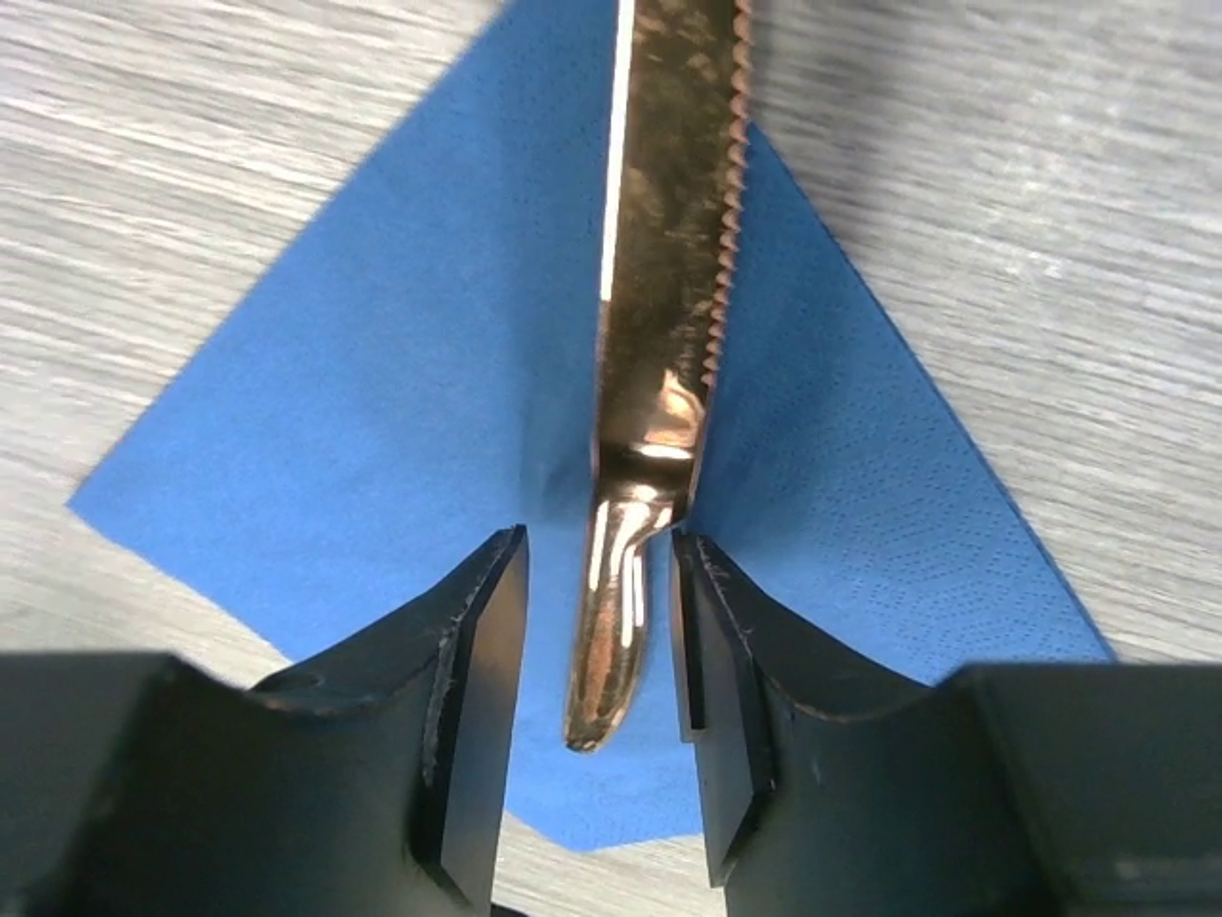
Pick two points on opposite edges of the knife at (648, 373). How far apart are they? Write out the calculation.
Real span: about 1.9 cm
Endpoints: (598, 370), (714, 379)
Apparent span = sqrt((714 - 598)^2 + (379 - 370)^2) = 116 px
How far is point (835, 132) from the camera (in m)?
0.098
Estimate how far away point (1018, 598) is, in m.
0.142
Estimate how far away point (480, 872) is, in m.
0.101
